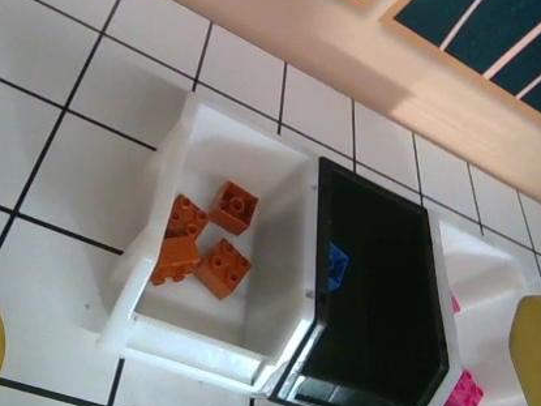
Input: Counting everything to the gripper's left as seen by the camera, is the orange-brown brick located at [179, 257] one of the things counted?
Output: yes
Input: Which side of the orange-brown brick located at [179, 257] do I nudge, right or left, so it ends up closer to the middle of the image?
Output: left
